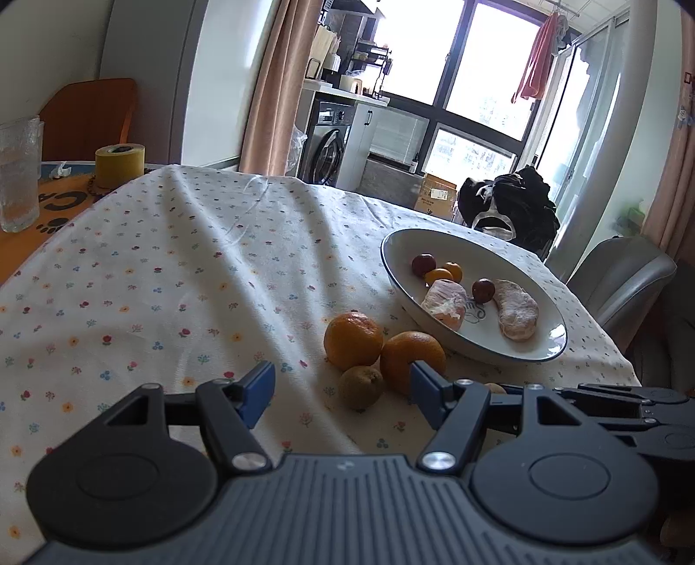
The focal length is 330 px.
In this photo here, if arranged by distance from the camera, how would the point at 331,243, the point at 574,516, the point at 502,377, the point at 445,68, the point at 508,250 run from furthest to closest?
the point at 445,68 → the point at 508,250 → the point at 331,243 → the point at 502,377 → the point at 574,516

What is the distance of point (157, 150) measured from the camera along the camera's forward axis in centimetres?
81.8

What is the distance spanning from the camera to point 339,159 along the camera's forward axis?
205.9 cm

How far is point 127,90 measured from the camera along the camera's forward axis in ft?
2.297

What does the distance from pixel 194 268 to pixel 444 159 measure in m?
2.847

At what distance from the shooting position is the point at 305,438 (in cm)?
16.2

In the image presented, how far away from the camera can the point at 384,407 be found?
0.650 feet

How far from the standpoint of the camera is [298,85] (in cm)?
110.2

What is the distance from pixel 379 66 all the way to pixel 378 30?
1.466 ft

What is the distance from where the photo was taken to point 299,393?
180mm

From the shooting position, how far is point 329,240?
1.147 feet

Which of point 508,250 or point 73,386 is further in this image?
point 508,250

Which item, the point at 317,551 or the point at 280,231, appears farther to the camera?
the point at 280,231

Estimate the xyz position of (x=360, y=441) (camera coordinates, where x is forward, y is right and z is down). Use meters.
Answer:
(0.172, 0.010, 0.088)

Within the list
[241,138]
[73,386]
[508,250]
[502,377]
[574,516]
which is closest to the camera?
[574,516]

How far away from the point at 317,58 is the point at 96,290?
1732mm

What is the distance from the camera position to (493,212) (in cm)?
116.5

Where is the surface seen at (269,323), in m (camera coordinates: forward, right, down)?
(0.218, -0.051, 0.023)

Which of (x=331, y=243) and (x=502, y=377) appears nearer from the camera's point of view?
(x=502, y=377)

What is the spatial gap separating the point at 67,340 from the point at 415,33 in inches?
124.75

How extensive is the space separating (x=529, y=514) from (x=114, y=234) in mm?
358

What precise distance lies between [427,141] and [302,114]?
1.550 m

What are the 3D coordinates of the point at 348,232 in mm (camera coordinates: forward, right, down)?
(394, 6, -70)
